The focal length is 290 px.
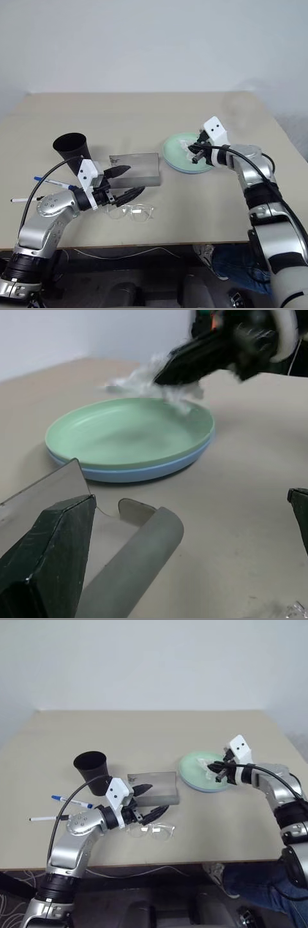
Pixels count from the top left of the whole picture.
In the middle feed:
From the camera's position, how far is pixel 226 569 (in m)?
0.198

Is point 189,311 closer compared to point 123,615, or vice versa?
point 123,615

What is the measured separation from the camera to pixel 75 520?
8.4 centimetres

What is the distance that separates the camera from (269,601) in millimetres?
173

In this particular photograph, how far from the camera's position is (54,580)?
6.6 cm

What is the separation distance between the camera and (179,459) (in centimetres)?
28.0

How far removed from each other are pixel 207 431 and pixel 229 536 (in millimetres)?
132

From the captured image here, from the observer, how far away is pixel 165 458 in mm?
271

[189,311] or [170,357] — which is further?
[189,311]

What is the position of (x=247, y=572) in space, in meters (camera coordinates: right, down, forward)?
(0.064, 0.074, 0.194)

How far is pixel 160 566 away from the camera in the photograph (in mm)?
189

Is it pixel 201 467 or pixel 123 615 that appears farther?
pixel 201 467

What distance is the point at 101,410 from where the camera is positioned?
1.443 feet

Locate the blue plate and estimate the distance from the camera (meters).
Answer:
[141, 470], 0.269 meters

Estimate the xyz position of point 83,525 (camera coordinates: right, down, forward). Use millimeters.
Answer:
(-22, 19, 91)

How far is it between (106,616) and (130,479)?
0.454ft

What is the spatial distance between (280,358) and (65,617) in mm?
249

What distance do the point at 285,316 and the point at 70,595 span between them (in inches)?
9.40
